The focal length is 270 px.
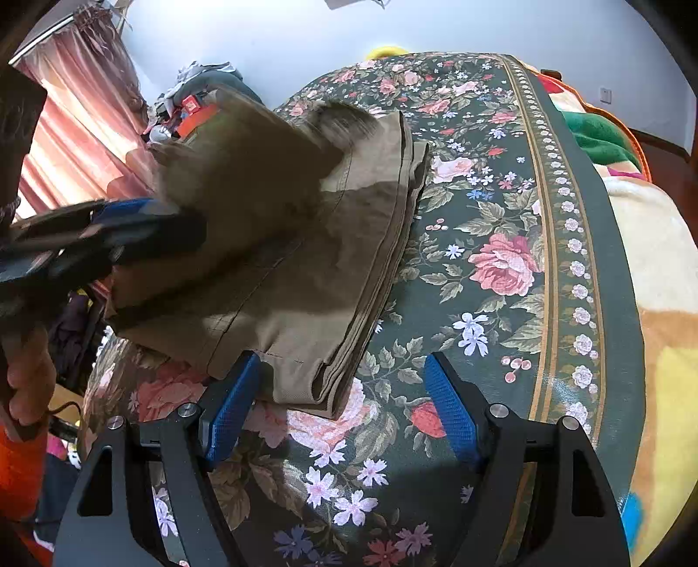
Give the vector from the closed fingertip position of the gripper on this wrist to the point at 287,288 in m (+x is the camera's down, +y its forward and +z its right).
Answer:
(-0.037, 0.019, -0.031)

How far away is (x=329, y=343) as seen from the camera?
0.418 feet

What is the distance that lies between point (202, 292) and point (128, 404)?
0.296ft

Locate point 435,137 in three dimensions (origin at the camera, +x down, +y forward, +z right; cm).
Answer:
(-21.4, 32.0, 13.3)

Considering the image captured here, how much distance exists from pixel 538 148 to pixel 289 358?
0.300 m

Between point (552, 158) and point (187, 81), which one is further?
point (187, 81)

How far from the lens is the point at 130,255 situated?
77mm

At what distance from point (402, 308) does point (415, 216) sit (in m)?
0.109

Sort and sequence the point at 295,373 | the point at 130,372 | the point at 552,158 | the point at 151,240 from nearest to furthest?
the point at 151,240 → the point at 295,373 → the point at 130,372 → the point at 552,158

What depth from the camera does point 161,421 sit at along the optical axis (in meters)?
0.067

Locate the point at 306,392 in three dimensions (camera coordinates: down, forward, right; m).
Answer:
(0.044, 0.109, -0.015)

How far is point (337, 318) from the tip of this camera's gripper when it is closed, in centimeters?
2.4

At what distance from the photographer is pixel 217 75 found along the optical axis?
3.690 ft

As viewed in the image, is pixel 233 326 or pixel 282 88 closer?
pixel 233 326

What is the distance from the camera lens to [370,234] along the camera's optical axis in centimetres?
17.4

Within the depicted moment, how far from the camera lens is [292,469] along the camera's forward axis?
8.7cm

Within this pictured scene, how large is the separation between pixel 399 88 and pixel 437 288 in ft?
1.906

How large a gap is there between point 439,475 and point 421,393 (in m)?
0.040

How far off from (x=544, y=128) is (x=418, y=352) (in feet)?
1.014

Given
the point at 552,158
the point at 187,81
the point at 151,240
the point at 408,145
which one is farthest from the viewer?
the point at 187,81

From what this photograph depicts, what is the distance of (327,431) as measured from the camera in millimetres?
101

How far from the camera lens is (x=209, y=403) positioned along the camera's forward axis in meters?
0.075

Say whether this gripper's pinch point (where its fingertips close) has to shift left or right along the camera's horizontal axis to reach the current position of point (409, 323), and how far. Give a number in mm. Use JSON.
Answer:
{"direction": "right", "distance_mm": 36}

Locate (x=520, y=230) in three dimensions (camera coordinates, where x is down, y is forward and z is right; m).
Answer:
(-0.043, 0.160, 0.129)

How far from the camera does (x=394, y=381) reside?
11.9 centimetres

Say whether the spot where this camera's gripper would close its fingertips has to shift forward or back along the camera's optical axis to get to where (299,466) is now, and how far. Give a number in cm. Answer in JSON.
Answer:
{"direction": "back", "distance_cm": 4.1}

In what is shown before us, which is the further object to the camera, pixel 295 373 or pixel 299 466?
pixel 295 373
